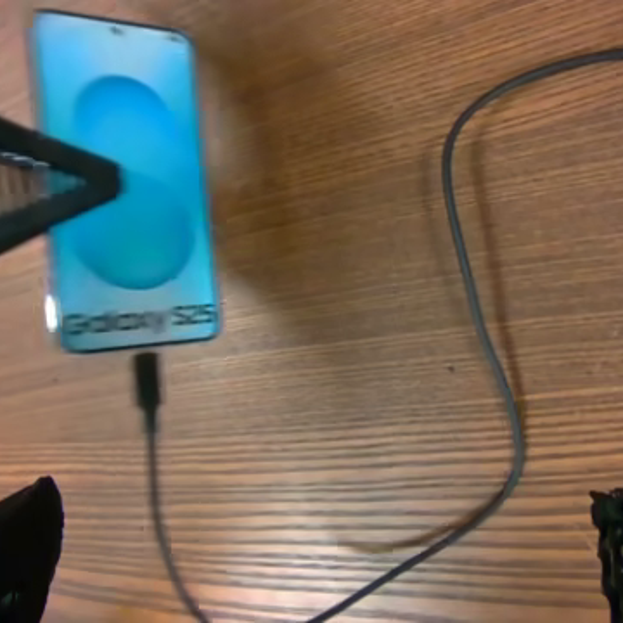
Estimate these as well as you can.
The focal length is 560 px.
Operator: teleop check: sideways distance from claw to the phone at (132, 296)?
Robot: From here, 0.086 m to the left.
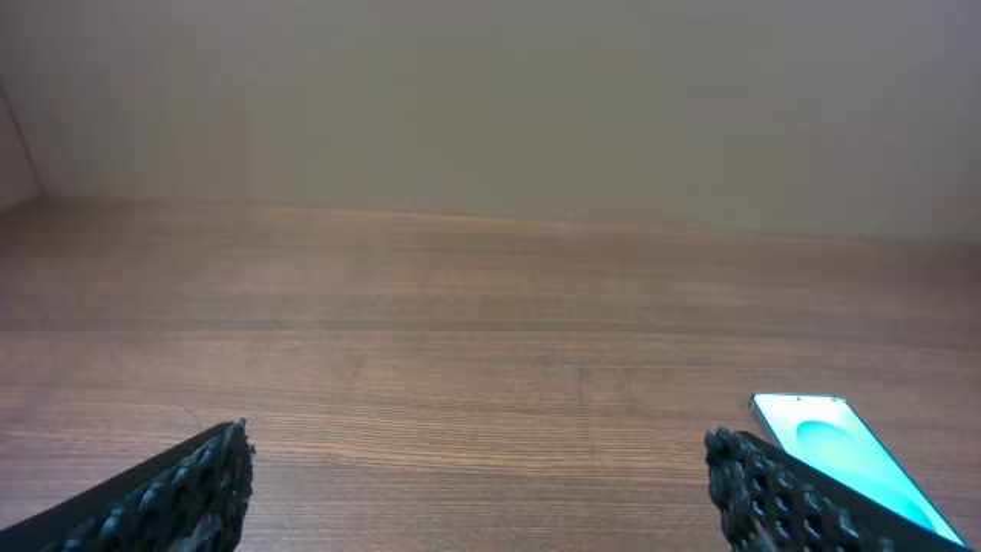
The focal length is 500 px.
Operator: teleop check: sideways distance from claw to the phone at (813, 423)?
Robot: From here, 0.221 m to the right.
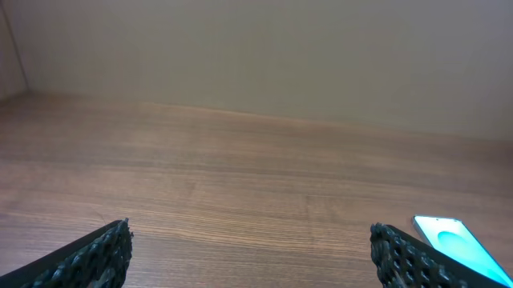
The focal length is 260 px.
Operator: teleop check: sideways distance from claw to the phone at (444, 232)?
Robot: From here, 0.249 m to the right.
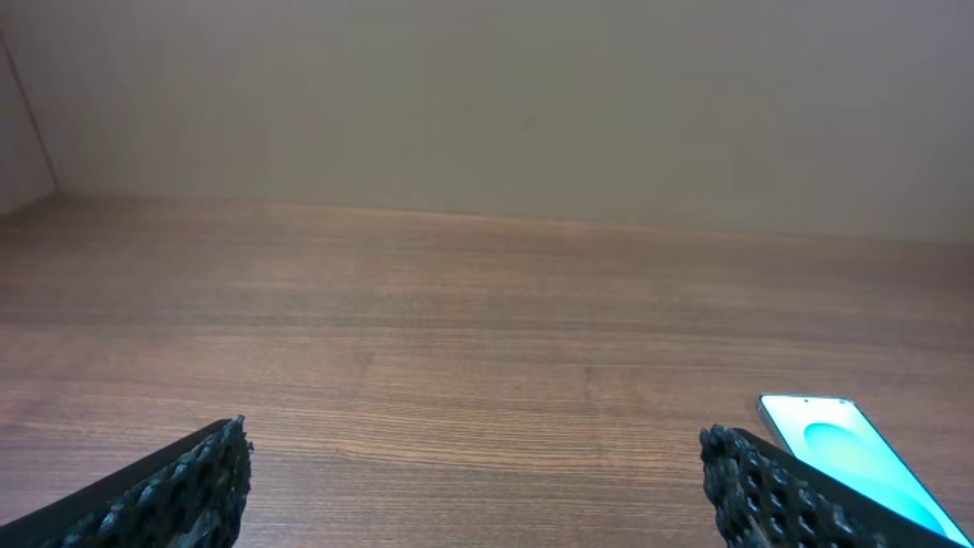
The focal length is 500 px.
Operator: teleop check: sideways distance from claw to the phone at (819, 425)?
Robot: From here, 0.227 m to the right.
